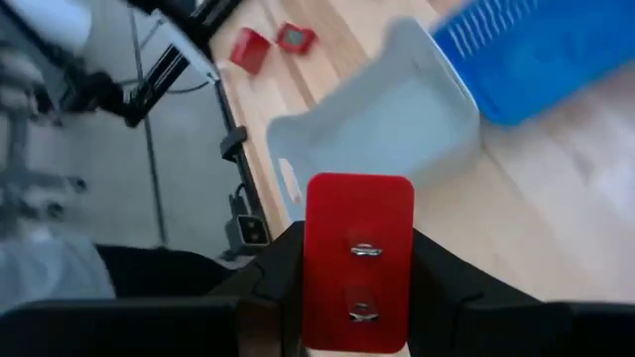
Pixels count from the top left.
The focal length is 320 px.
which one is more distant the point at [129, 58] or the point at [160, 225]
the point at [129, 58]
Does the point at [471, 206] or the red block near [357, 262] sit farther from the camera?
the point at [471, 206]
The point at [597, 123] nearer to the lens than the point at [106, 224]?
yes
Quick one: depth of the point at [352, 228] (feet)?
approximately 0.3 feet
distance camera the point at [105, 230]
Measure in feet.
approximately 8.5 feet
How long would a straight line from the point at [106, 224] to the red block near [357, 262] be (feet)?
approximately 10.2 feet
